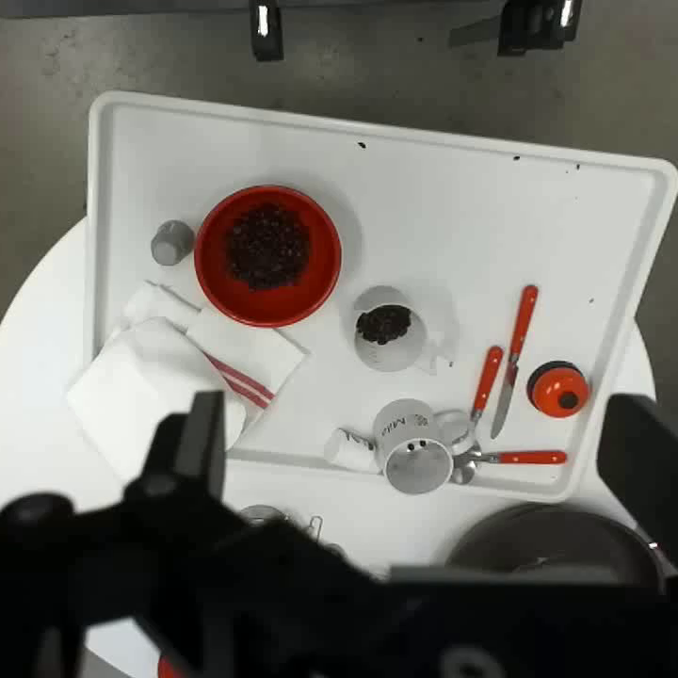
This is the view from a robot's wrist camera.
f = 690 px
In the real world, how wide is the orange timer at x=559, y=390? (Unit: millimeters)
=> The physical width of the orange timer at x=559, y=390 comes out to 67mm.
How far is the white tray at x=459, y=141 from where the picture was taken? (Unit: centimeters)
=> From the viewpoint of this photo, the white tray at x=459, y=141 is 75.8cm away.
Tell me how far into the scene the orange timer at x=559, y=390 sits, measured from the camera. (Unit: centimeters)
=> The depth of the orange timer at x=559, y=390 is 80.8cm.
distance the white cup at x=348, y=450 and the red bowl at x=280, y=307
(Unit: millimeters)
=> Going straight from the white cup at x=348, y=450 to the red bowl at x=280, y=307 covers 216mm.
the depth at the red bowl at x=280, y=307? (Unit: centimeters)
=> The estimated depth of the red bowl at x=280, y=307 from the camera is 82.5cm.
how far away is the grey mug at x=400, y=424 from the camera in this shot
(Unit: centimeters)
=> Measured from the camera, the grey mug at x=400, y=424 is 86.7cm away.
